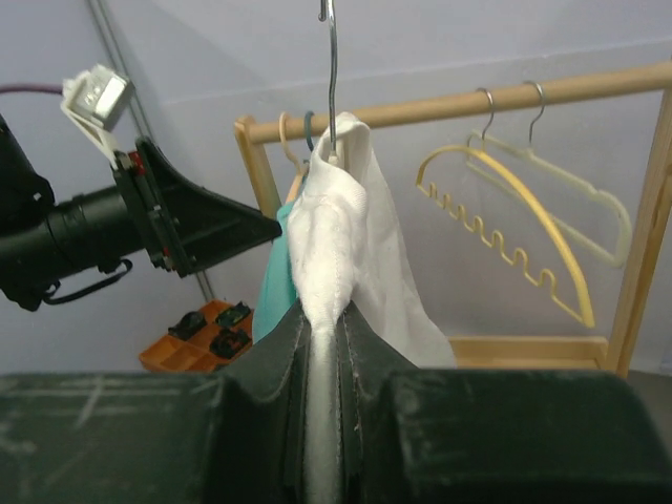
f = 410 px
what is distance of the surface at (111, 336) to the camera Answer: The distance from the camera to the surface at (111, 336) is 100.5 centimeters.
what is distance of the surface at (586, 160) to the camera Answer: The distance from the camera to the surface at (586, 160) is 66.7 centimeters.
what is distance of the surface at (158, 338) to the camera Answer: The distance from the camera to the surface at (158, 338) is 112.3 centimeters.
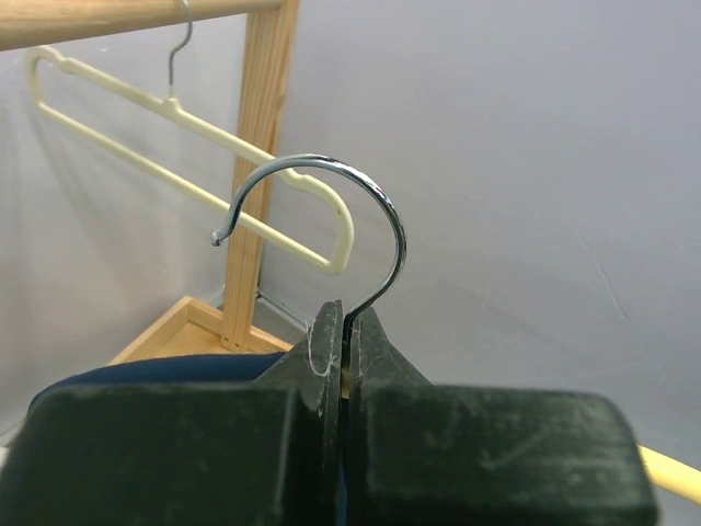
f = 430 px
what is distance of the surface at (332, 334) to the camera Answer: The distance from the camera to the surface at (332, 334) is 11.2 centimeters.
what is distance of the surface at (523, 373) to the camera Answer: The distance from the camera to the surface at (523, 373) is 65.2 centimeters.
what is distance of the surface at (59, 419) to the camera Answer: The distance from the camera to the surface at (59, 419) is 3.2 centimeters.
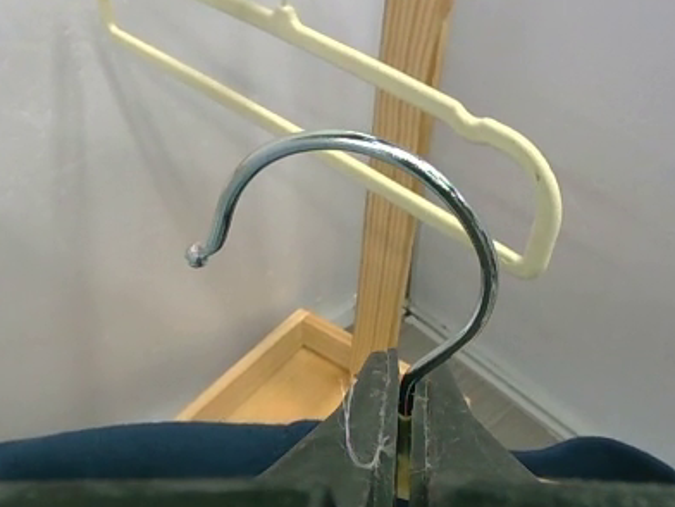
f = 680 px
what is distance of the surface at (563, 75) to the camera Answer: The distance from the camera to the surface at (563, 75) is 60.8 centimeters.
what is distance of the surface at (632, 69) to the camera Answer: The distance from the camera to the surface at (632, 69) is 55.4 centimeters.
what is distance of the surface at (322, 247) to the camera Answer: The distance from the camera to the surface at (322, 247) is 80.4 centimeters.
